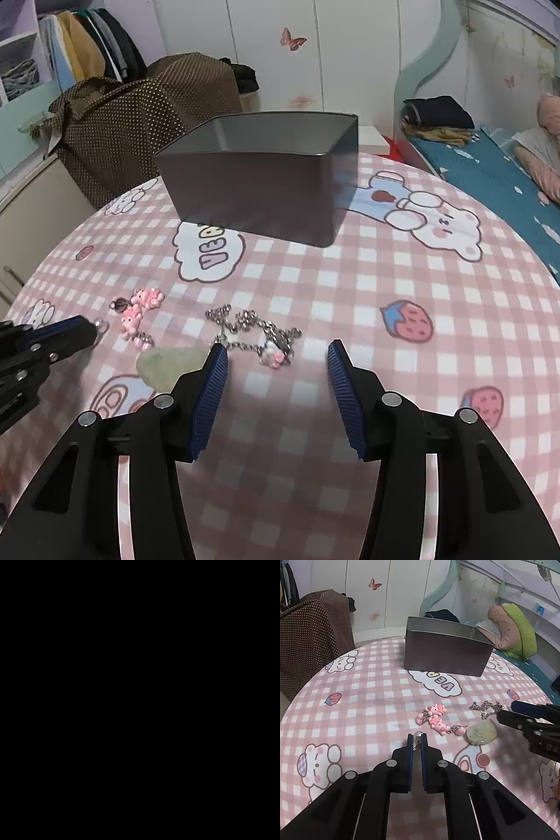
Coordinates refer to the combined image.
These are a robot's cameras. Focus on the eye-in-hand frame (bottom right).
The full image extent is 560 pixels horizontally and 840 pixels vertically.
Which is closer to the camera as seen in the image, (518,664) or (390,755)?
(390,755)

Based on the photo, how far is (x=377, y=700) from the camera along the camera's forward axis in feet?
0.548

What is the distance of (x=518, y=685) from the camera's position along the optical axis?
0.237 metres

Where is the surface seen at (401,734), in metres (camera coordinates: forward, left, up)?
(0.139, 0.019, -0.037)

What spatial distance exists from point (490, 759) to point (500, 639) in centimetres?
139.5

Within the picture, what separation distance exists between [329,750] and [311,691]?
0.380 feet

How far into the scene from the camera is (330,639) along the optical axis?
466 millimetres

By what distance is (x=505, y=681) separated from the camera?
0.237 m

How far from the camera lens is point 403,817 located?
8.1 cm

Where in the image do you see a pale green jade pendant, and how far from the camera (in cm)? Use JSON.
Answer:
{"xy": [482, 733], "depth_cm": 14.2}

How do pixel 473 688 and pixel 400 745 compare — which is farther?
pixel 473 688

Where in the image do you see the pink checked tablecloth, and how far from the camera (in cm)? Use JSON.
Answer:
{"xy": [374, 698], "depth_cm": 16.8}

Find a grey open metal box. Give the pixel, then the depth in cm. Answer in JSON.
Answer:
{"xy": [447, 653], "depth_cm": 19.4}

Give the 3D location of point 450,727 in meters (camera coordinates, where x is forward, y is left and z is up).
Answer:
(0.152, -0.036, -0.031)

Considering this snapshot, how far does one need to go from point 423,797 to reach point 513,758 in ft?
0.396

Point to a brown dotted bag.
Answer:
[303,635]

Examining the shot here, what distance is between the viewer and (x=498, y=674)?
0.252 meters

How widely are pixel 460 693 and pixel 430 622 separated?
15.8 centimetres

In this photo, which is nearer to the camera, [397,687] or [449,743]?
[449,743]

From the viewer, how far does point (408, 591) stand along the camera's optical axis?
103.5cm

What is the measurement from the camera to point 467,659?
202 mm

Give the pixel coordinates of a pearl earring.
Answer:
(418,735)
